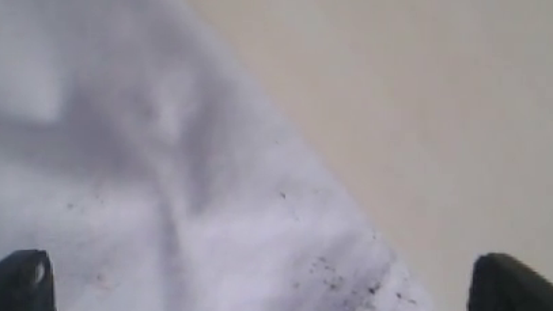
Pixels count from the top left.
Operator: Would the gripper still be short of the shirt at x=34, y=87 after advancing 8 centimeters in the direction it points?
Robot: No.
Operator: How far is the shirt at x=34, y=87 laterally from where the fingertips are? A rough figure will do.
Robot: 2 inches to the left.
